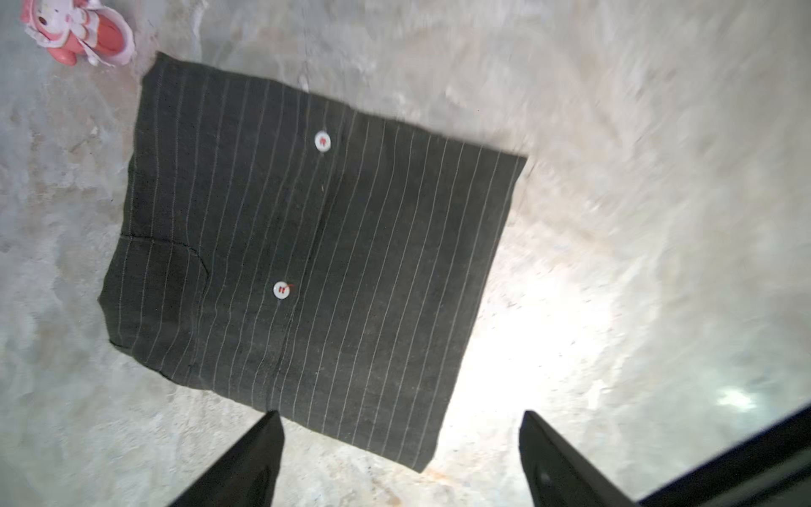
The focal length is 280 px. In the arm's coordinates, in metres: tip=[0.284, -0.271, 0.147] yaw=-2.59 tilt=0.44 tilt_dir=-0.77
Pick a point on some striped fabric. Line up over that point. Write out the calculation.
Striped fabric: pixel (370, 222)
Going straight down, the gripper lands at: (415, 326)
Error right in the picture: about -0.033 m
Error up in the picture: about 0.071 m
Picture right, in the arm's axes = (cos(yaw), sin(yaw)) = (cos(-2.59), sin(-2.59)) = (-0.852, -0.524)
Picture up, in the arm's axes = (-sin(yaw), cos(yaw)) = (0.524, -0.852)
Move = error right * picture right + error up * picture up = -0.033 * (-0.852, -0.524) + 0.071 * (0.524, -0.852) = (0.065, -0.043) m
Target = tip + move = (0.284, -0.271) + (0.065, -0.043) = (0.349, -0.314) m
Distance to move = sqrt(0.065^2 + (-0.043)^2) = 0.078 m
Already lined up (within 0.02 m)? 0.078 >= 0.02, so no
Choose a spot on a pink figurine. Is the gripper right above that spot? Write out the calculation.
Pink figurine: pixel (74, 27)
Going straight down, the gripper lands at: (415, 326)
Error right in the picture: about -0.255 m
Error up in the picture: about 0.210 m
Picture right, in the arm's axes = (cos(yaw), sin(yaw)) = (cos(-2.59), sin(-2.59)) = (-0.852, -0.524)
Picture up, in the arm's axes = (-sin(yaw), cos(yaw)) = (0.524, -0.852)
Move = error right * picture right + error up * picture up = -0.255 * (-0.852, -0.524) + 0.210 * (0.524, -0.852) = (0.327, -0.045) m
Target = tip + move = (0.284, -0.271) + (0.327, -0.045) = (0.611, -0.316) m
Distance to move = sqrt(0.327^2 + (-0.045)^2) = 0.330 m
Lined up (within 0.02 m)? 0.330 >= 0.02, so no
